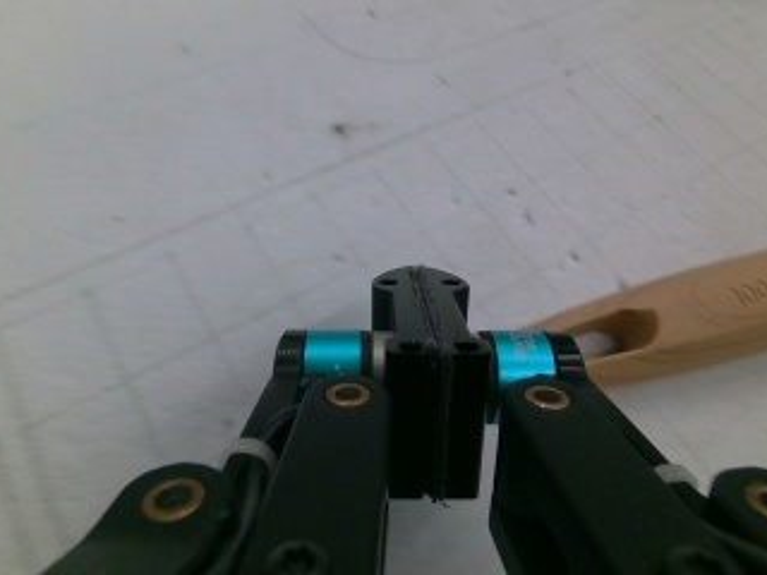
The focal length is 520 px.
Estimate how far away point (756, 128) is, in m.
0.178
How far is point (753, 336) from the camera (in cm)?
11.9
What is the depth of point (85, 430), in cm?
10.5
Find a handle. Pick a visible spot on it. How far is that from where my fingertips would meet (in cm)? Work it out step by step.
Where the fingertips would meet: at (408, 321), depth: about 11.4 cm
Handle: at (746, 305), depth: about 11.8 cm
Forward = object depth - fingertip depth = 11.8 - 11.4 = 0.4 cm
Right of the fingertips: about 7.8 cm
Down from the fingertips: about -0.3 cm
Distance = sqrt(forward^2 + right^2 + down^2) = sqrt(0.4^2 + 7.8^2 + (-0.3)^2) = 7.8 cm
